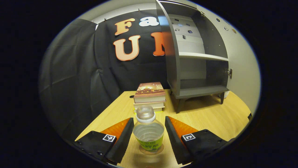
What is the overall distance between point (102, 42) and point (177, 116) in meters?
1.11

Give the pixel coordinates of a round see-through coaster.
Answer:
(161, 147)

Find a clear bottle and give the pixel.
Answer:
[148, 132]

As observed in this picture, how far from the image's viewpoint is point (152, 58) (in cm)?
67.6

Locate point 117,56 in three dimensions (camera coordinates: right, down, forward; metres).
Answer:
(-0.345, -0.360, 0.708)

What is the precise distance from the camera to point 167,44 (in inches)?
15.51

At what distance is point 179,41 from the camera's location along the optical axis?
47.7cm

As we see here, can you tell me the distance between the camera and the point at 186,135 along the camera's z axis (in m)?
0.06

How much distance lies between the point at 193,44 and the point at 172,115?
64.2 centimetres

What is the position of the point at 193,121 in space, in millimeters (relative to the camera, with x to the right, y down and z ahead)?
(226, 212, 285)

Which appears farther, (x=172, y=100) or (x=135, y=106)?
(x=172, y=100)

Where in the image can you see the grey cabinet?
(200,90)

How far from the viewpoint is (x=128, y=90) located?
835mm

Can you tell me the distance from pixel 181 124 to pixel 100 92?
2.886ft

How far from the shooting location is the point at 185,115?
344 millimetres

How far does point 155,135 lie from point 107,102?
0.89m

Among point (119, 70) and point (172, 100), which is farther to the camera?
point (119, 70)

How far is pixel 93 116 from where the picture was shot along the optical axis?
0.57 m

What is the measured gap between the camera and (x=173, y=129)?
8.8 centimetres
